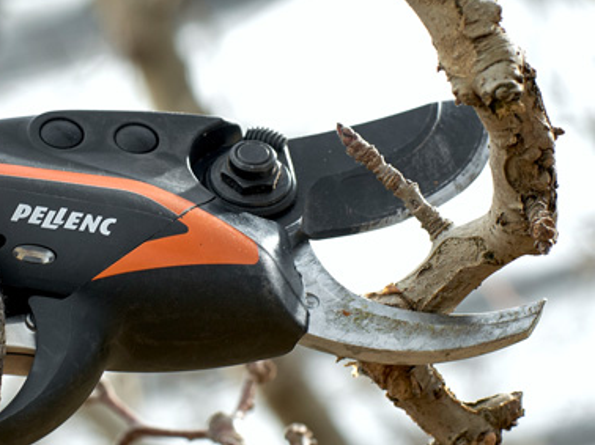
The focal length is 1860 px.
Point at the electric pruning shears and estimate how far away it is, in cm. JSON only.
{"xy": [169, 260], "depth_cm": 52.0}
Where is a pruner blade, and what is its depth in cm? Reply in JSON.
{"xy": [395, 324], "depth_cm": 52.5}
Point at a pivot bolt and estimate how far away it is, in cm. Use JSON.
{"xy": [252, 176], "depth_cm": 54.4}
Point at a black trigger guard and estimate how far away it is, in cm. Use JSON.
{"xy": [2, 431], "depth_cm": 49.0}
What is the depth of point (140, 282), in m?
0.516
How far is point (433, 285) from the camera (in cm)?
53.3
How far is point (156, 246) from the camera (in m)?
0.522
